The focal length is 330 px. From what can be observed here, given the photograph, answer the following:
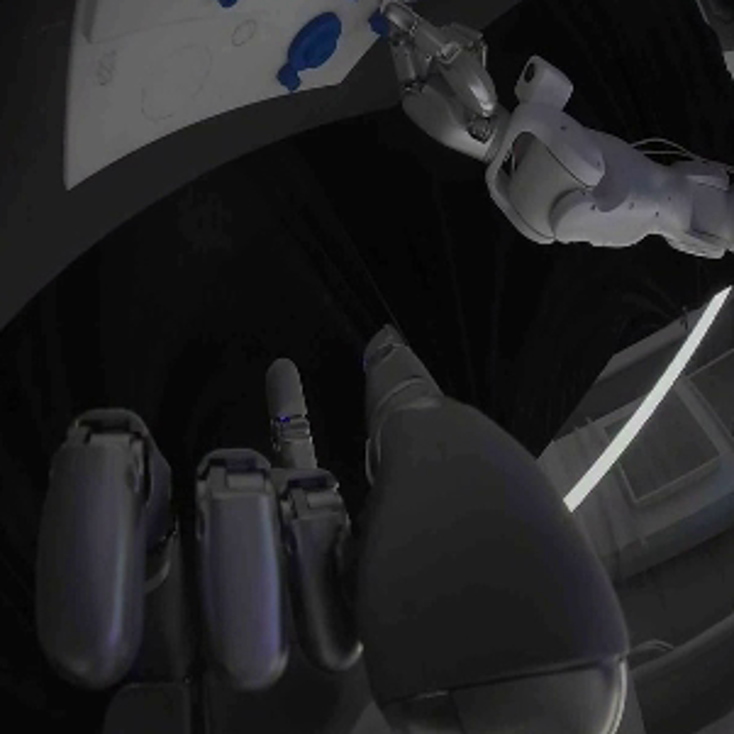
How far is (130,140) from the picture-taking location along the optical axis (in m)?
0.20

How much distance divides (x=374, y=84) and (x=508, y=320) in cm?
69.6

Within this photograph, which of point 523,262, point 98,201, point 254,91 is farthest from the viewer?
point 523,262

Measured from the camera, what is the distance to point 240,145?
394mm

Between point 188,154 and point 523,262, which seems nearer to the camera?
point 188,154

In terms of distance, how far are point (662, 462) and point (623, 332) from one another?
1.31 m

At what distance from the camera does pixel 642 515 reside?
1650 millimetres

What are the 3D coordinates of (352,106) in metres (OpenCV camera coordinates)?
(-0.029, -0.420, 0.594)

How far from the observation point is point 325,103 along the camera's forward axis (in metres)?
0.49

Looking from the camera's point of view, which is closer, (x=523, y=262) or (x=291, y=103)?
(x=291, y=103)

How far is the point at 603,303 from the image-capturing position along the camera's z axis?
108.2 cm

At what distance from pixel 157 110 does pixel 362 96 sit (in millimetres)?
476

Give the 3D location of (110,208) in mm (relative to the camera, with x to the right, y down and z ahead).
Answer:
(-245, -133, 255)

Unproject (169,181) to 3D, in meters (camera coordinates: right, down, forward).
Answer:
(-0.219, -0.175, 0.318)

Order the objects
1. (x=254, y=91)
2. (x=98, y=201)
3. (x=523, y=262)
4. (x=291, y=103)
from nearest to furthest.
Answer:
(x=98, y=201)
(x=254, y=91)
(x=291, y=103)
(x=523, y=262)

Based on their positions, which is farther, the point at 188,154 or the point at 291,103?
the point at 291,103

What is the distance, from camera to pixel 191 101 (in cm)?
23.1

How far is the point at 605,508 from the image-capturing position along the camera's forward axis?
1.78 metres

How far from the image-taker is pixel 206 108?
0.26m

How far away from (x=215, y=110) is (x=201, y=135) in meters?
0.04

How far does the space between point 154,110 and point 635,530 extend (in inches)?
103.06

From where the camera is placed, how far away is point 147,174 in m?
0.27

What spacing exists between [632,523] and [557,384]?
139.7 cm
